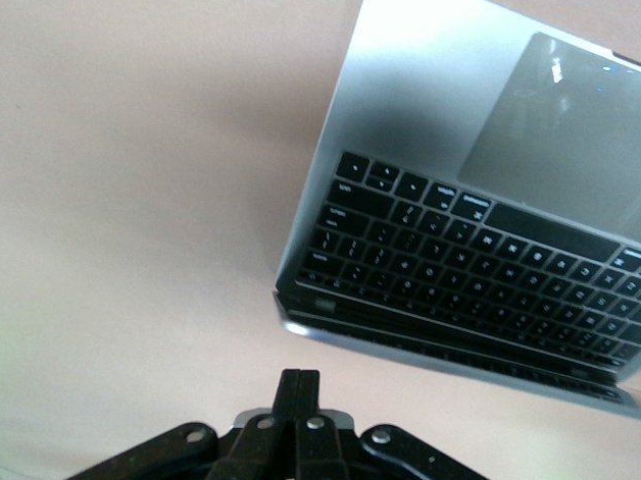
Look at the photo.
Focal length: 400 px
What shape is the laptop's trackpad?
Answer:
The trackpad looks like a rectangle with rounded corners.
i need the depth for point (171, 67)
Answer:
219 millimetres
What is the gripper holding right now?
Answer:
The gripper isn't holding anything.
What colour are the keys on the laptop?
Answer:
Black with white markings
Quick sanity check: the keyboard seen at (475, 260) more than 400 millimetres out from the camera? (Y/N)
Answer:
N
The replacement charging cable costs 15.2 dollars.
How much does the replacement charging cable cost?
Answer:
The replacement charging cable costs 15.2 dollars.
